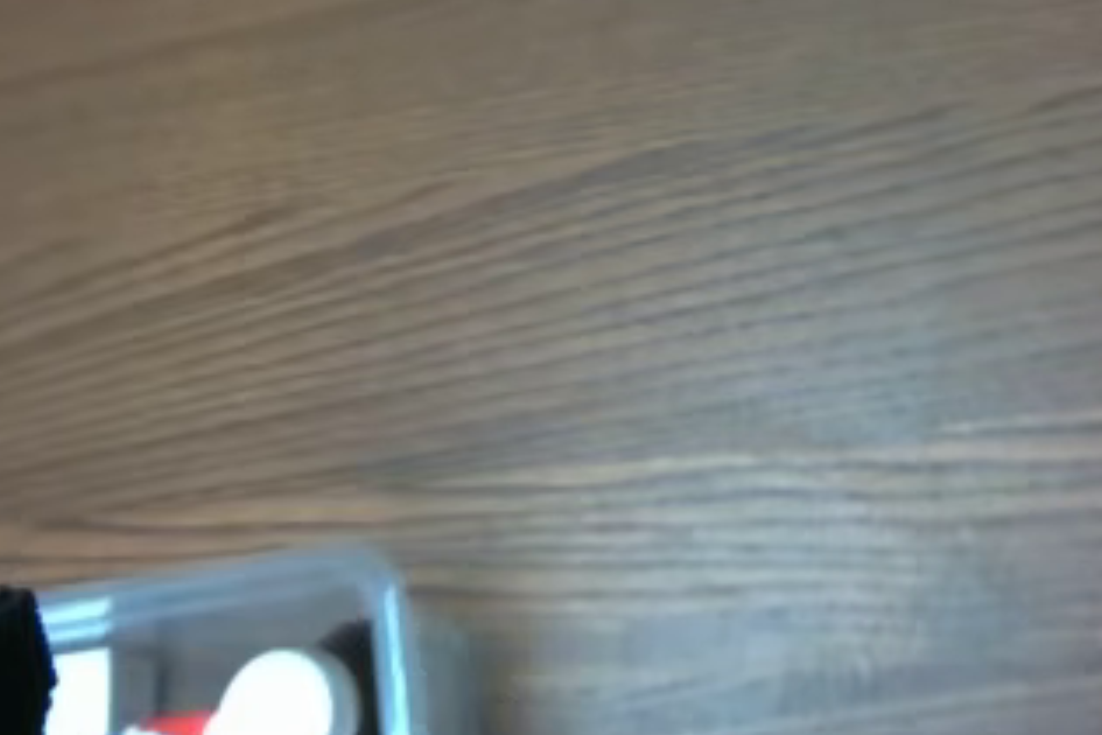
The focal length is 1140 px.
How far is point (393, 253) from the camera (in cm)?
45.2
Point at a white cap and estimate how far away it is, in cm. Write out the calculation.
Pixel: (288, 712)
Opposite edges: (215, 732), (359, 704)
Span in pixels = √((359 − 215)² + (732 − 704)²) = 147 px
True span ≈ 3.5 cm
Depth = focal length × true span ÷ span in pixels = 1140 × 3.5 ÷ 147 = 27.1 cm
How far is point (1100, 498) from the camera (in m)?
0.359
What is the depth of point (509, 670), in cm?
38.1
